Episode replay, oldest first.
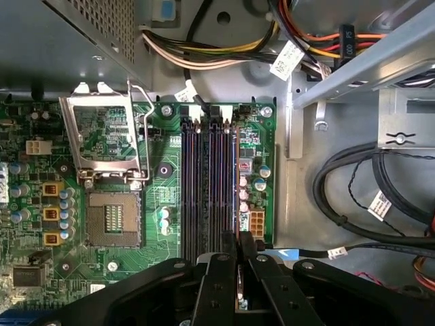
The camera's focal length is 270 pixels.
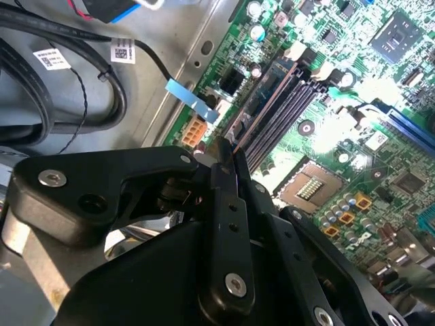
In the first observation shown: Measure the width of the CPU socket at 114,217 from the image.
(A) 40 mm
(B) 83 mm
A
